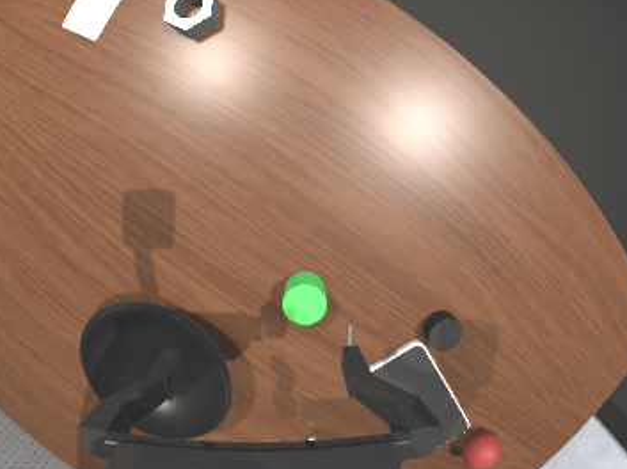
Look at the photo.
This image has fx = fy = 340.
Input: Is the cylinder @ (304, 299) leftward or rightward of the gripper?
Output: Hmm, right.
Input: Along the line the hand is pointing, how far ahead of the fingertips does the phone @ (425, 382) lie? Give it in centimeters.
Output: 9 cm.
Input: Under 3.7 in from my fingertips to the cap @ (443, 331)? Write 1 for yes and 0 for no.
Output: 0
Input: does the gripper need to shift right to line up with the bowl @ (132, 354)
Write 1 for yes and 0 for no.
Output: 0
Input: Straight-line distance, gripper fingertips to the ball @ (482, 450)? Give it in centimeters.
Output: Approximately 30 cm.
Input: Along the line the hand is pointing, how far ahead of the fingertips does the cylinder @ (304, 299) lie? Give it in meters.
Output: About 0.09 m.
